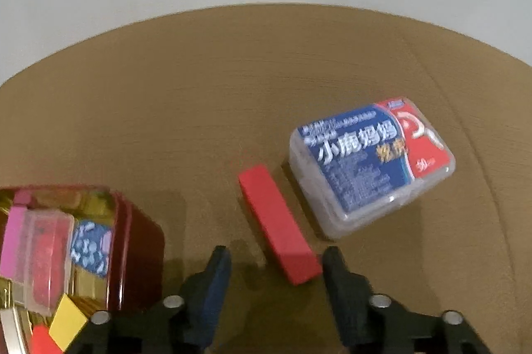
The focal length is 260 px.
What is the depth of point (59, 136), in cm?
17.9
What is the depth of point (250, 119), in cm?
18.2
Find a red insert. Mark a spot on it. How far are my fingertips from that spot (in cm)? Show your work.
Where the fingertips would meet: at (275, 254), depth ≈ 13.1 cm
Red insert: at (298, 260), depth ≈ 12.4 cm
Ahead = object depth - fingertip depth = 12.4 - 13.1 = -0.7 cm
Right of the fingertips ≈ 1.2 cm
Down from the fingertips ≈ 0.2 cm
Straight-line distance = √(ahead² + right² + down²) = √((-0.7)² + 1.2² + 0.2²) = 1.4 cm
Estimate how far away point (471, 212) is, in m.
0.153
